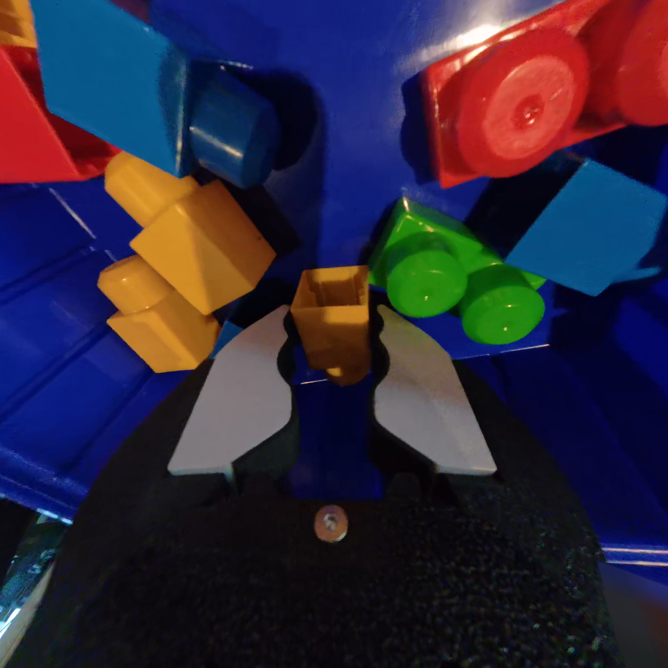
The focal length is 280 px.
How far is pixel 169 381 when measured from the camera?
164 mm

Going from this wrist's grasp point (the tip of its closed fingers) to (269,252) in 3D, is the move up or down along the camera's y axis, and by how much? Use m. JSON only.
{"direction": "up", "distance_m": 0.024}

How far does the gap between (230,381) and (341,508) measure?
49mm

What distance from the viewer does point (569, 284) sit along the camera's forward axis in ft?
0.312

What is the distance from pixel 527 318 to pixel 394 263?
51 mm

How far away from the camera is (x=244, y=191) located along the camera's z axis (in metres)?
0.118

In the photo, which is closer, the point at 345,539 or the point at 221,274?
the point at 345,539

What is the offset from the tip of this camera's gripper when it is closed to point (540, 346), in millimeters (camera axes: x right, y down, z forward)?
(112, 18, 9)

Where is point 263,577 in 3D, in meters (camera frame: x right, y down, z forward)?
(-0.011, 0.037, 0.043)

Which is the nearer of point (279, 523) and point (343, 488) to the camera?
point (279, 523)

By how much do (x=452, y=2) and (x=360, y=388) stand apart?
16.2cm

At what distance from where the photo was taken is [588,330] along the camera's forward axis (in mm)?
141

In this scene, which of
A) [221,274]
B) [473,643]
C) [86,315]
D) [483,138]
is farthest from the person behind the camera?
[86,315]

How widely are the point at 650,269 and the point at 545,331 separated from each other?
59 mm

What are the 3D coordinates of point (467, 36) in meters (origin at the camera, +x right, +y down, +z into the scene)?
(0.039, -0.088, 0.083)

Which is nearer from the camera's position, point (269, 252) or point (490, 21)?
point (490, 21)

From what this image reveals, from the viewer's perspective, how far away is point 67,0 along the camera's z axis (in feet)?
0.209

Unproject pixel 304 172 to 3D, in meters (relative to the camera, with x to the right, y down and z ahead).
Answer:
(-0.012, -0.064, 0.111)

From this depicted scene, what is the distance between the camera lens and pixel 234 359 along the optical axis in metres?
0.092

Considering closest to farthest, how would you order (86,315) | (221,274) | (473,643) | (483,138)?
(473,643) < (483,138) < (221,274) < (86,315)

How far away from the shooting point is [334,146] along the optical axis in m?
0.104

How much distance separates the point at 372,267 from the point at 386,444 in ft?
0.237

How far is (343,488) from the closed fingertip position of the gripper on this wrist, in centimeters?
8.7

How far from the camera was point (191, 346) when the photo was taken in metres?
0.146

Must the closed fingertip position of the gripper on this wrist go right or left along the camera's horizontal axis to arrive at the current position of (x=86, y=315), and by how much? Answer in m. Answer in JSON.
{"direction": "left", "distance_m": 0.119}

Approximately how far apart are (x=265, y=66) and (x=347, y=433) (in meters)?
0.160

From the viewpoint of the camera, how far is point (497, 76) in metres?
0.060
